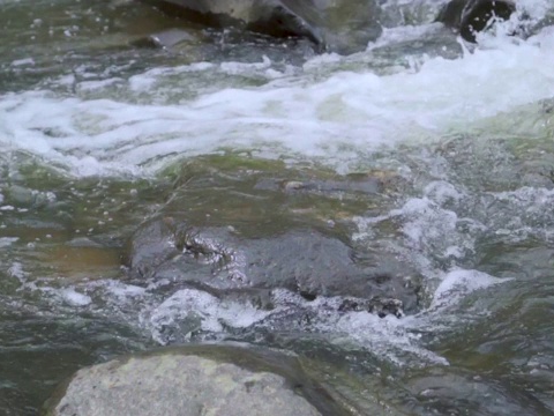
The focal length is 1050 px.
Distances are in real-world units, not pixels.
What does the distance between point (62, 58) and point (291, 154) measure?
8.75ft

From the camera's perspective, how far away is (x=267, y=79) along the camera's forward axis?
760cm

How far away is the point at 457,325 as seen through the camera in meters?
4.54

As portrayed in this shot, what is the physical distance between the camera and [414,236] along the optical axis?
5209mm

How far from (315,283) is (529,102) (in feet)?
9.36

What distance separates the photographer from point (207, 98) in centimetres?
721

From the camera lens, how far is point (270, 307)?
15.2 feet

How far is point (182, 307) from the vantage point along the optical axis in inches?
184

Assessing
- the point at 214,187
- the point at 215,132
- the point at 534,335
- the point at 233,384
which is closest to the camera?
the point at 233,384

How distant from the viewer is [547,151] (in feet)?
20.4

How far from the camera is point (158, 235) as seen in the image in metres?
5.12

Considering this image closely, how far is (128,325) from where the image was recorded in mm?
4581

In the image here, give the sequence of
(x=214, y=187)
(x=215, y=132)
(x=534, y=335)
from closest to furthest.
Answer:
(x=534, y=335), (x=214, y=187), (x=215, y=132)

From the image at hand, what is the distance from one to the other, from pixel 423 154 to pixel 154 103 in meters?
2.01

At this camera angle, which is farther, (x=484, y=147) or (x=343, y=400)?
(x=484, y=147)

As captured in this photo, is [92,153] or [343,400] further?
[92,153]

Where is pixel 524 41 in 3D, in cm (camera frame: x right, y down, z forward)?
(191, -129, 807)

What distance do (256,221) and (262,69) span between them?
282 centimetres

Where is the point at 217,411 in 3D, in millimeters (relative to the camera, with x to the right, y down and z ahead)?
(-195, 669, 3433)

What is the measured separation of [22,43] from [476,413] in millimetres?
5669

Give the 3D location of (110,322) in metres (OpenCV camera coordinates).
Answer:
(-0.73, 0.51, 4.61)

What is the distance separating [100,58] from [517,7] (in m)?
3.32
